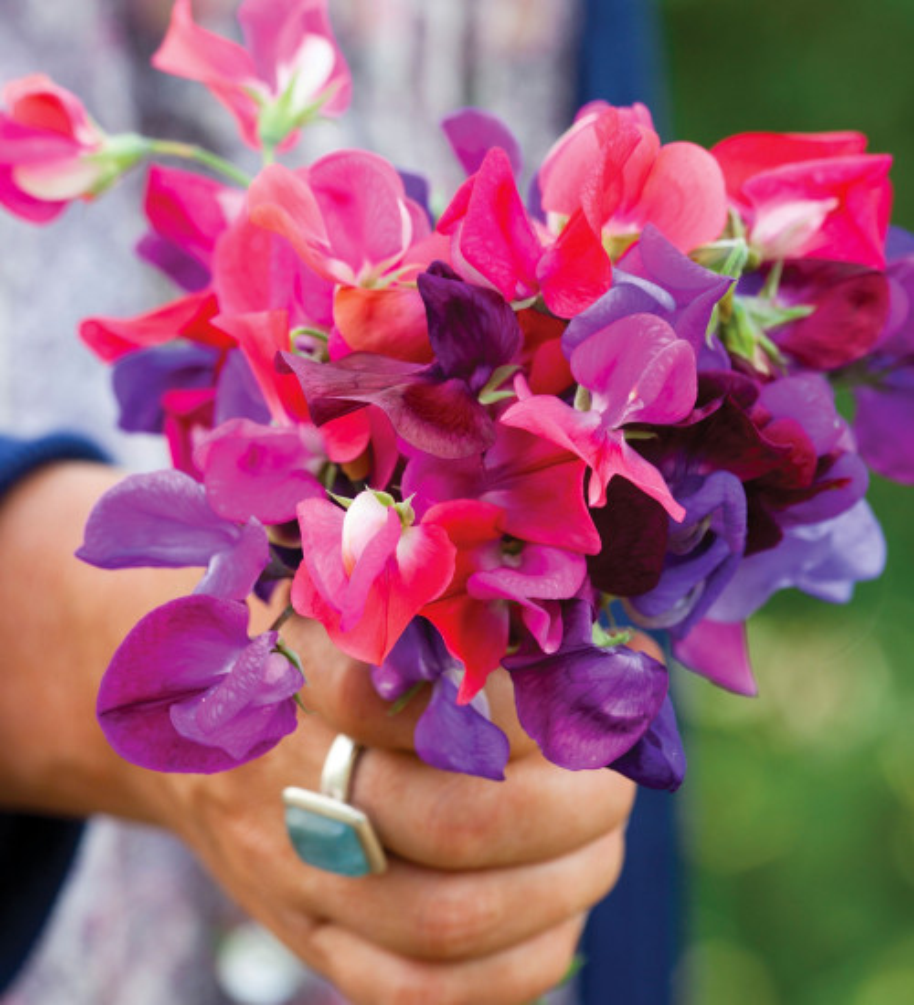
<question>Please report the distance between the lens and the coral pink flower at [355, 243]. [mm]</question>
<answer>It's roughly 285 mm from the lens.</answer>
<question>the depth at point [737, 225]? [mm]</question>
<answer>I'd estimate 296 mm.</answer>
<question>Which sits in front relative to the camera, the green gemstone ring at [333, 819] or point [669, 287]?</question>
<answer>Point [669, 287] is closer.</answer>
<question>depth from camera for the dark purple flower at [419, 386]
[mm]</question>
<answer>The camera is 263 mm from the dark purple flower at [419, 386].</answer>
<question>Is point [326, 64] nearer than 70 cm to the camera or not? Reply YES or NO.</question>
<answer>YES</answer>
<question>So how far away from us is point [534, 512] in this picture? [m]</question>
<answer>0.268 m or so.</answer>
